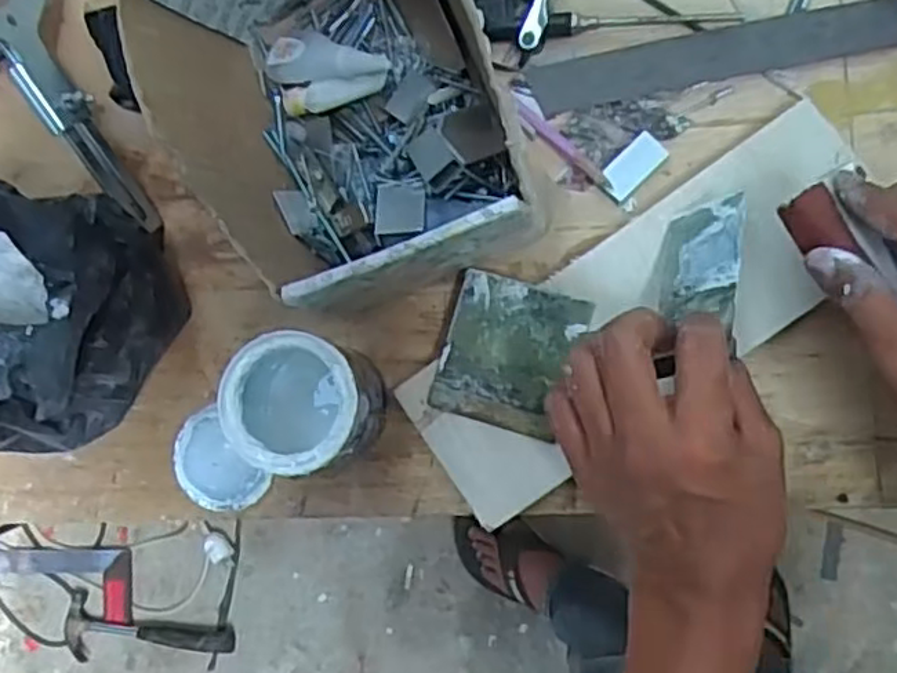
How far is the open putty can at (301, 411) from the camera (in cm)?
45.2
